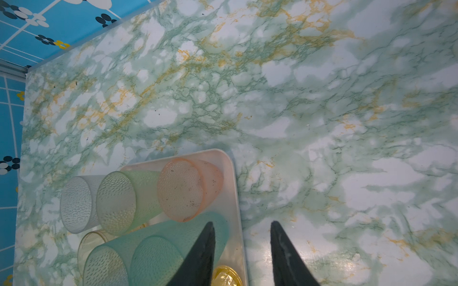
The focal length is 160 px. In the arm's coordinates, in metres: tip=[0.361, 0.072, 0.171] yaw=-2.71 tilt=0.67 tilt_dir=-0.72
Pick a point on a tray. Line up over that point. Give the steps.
Tray: at (225, 205)
Where the gripper would land: (272, 188)
Gap right in the image ~ -0.077 m
Gap up in the image ~ -0.028 m
Image right, in the arm's axes = (cos(yaw), sin(yaw)) = (cos(-2.71), sin(-2.71)) = (-0.908, -0.418)
Image up, in the arm's axes = (-sin(yaw), cos(yaw)) = (0.418, -0.908)
Move = gap right * image right + gap up * image up = -0.077 * (-0.908, -0.418) + (-0.028) * (0.418, -0.908) = (0.058, 0.058) m
Target = tip + move = (0.361, 0.072) + (0.058, 0.058) = (0.419, 0.130) m
Length of the move = sqrt(0.058**2 + 0.058**2) = 0.082 m
Lined up to begin with (within 0.02 m)? 0.082 >= 0.02, so no
